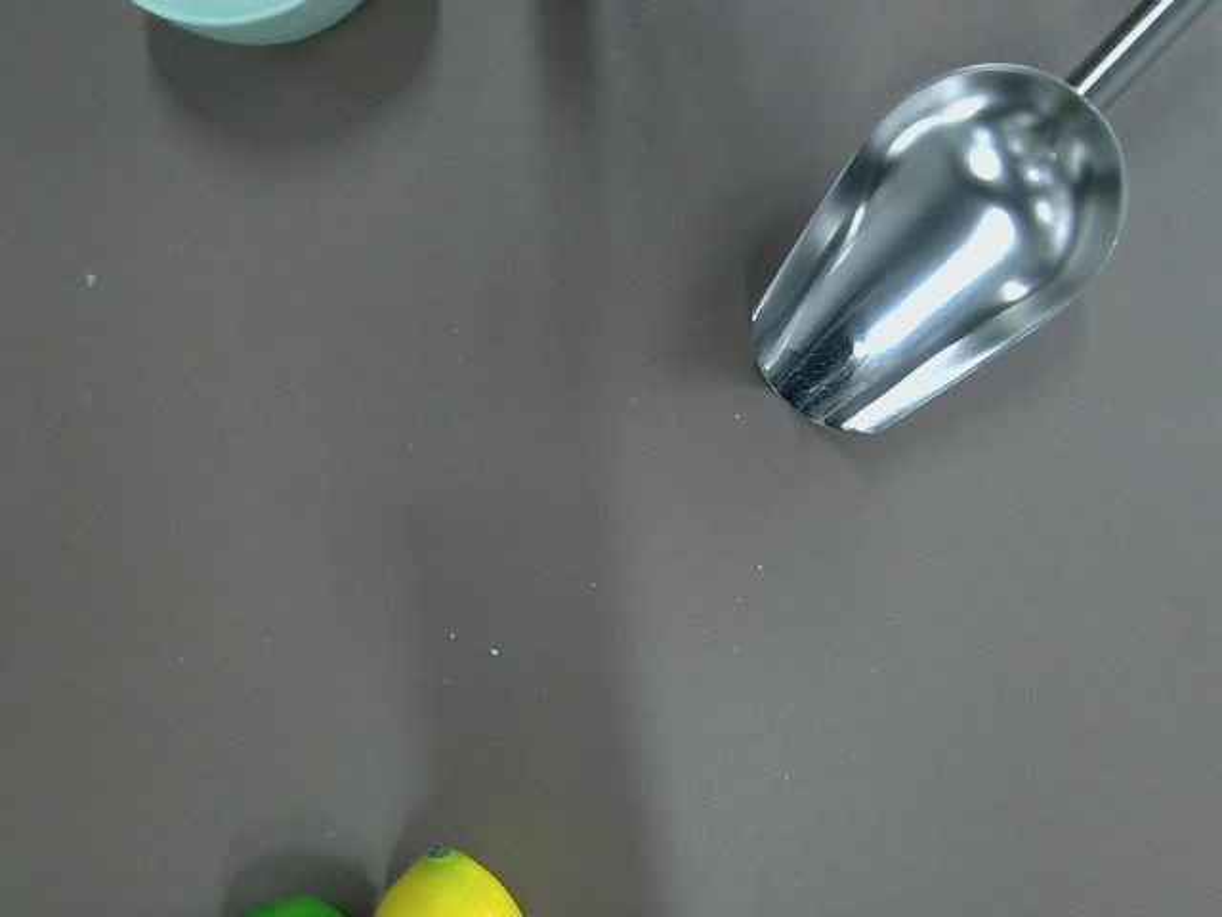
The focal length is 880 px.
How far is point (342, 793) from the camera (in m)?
0.380
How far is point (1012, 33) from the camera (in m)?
0.363
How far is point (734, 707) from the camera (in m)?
0.366
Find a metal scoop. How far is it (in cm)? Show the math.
Position in the image: (934, 251)
Edge pixels: (900, 104), (1083, 288)
Span in the image = sqrt((1083 - 900)^2 + (288 - 104)^2) = 260 px
Physical span: about 9.6 cm
Distance from the camera = focal length * physical span / span in the image = 880 * 9.6 / 260 = 32.5 cm
